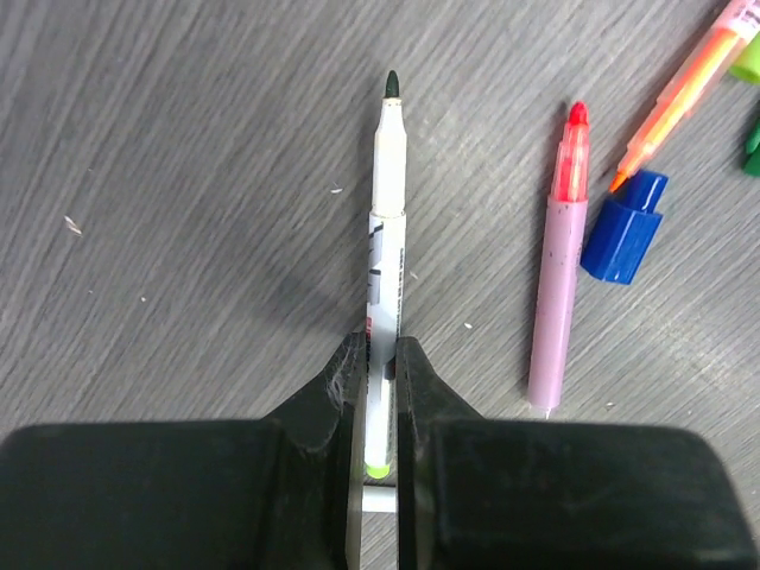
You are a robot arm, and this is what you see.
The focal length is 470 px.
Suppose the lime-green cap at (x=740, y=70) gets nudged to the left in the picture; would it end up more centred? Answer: Yes.
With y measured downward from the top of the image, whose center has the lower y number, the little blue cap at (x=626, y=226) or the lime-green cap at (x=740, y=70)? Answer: The lime-green cap.
